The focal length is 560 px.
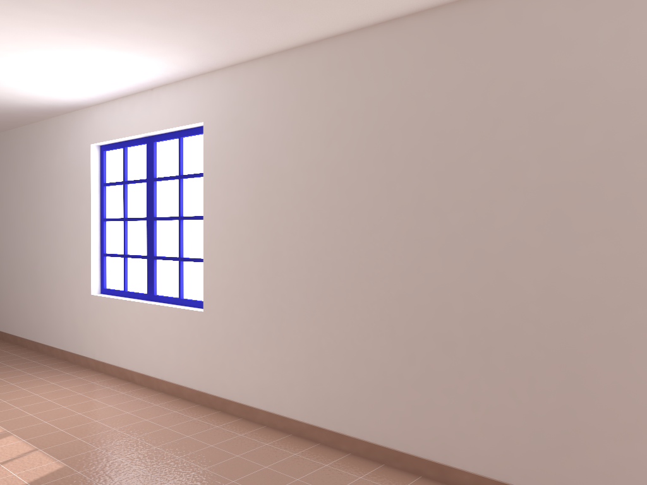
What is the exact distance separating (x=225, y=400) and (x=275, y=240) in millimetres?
1264

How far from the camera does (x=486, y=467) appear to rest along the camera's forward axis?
2791 mm

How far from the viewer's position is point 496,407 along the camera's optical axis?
109 inches

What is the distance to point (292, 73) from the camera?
3.61 m

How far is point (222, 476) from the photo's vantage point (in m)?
3.01

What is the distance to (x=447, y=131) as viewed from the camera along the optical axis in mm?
2912

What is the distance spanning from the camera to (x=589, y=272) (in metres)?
2.47

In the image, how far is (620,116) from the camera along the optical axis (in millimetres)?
2385

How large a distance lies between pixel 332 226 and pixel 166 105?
1996mm

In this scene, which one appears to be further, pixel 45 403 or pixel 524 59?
pixel 45 403

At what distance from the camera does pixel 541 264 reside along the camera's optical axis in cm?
261

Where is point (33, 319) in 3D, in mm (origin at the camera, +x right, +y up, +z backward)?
(-3213, -850, -6201)

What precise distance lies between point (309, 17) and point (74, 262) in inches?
147

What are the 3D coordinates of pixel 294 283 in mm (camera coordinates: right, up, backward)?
(-190, -268, -3630)

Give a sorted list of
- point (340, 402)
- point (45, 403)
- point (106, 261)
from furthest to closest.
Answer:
1. point (106, 261)
2. point (45, 403)
3. point (340, 402)

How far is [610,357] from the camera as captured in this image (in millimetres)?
2423

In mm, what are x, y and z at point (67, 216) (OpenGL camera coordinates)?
(-2574, 264, -5642)

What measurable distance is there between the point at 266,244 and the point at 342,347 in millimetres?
894

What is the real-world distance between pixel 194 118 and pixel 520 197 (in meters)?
2.62

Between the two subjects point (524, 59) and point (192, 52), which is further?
point (192, 52)

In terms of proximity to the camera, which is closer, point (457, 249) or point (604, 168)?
point (604, 168)

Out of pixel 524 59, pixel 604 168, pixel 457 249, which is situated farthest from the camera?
pixel 457 249

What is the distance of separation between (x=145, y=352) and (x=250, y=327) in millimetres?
1368
